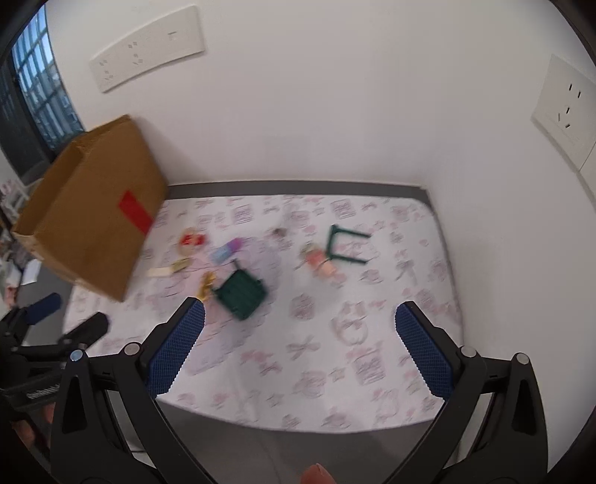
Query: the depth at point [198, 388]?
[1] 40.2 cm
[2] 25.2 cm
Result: [2] 25.2 cm
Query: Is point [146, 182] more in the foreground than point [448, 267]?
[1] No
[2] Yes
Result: [1] No
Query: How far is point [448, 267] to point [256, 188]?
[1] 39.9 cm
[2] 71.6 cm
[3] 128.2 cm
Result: [1] 39.9 cm
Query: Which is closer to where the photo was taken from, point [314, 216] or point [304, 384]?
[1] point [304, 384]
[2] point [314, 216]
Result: [1] point [304, 384]
